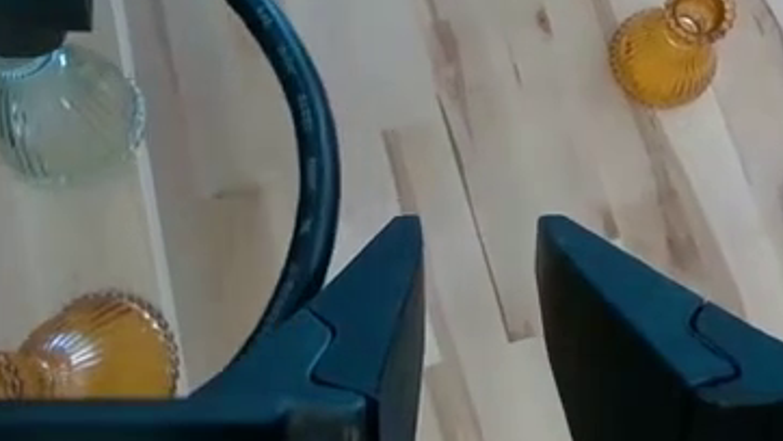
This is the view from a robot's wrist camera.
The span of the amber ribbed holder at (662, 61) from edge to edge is 6 centimetres.
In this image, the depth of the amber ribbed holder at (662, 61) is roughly 44 centimetres.
